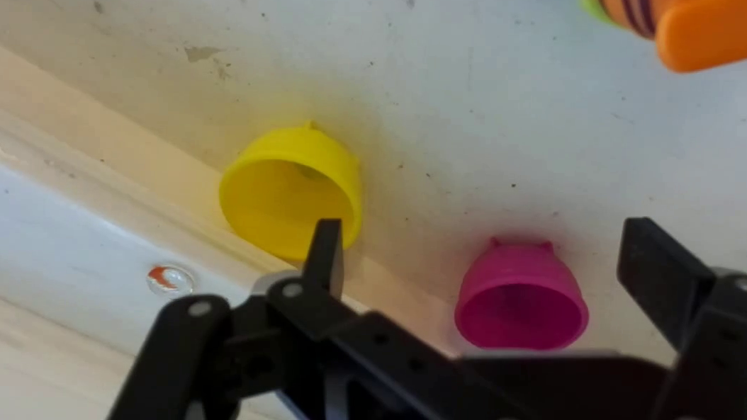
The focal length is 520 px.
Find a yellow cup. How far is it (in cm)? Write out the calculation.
Position in the image: (290, 185)
Edges: (222, 211), (359, 178)
Size in pixels = sqrt((359 - 222)**2 + (211 - 178)**2) = 141 px
True size ~ 5.9 cm
Distance from the camera = focal length * true size / size in pixels = 520 * 5.9 / 141 = 21.8 cm
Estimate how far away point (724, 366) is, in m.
0.08
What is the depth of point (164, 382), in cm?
8.7
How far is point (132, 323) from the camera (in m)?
0.21
